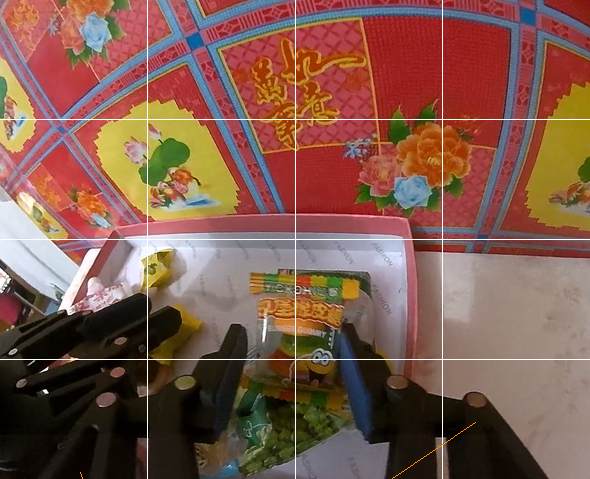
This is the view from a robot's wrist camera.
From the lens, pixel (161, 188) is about 19 centimetres away.
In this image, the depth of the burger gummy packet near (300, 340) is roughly 11 centimetres.
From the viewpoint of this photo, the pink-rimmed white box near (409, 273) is 14 centimetres away.
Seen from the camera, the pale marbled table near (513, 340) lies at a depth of 12 centimetres.
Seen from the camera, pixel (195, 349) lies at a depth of 17 centimetres.
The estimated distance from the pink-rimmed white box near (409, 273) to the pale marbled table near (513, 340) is 8 centimetres.
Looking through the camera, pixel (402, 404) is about 6 centimetres away.
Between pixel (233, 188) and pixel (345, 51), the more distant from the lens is pixel (233, 188).
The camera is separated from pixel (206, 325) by 18 centimetres.
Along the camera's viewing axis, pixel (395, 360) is 13 centimetres out.
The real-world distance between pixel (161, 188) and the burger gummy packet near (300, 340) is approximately 15 centimetres.
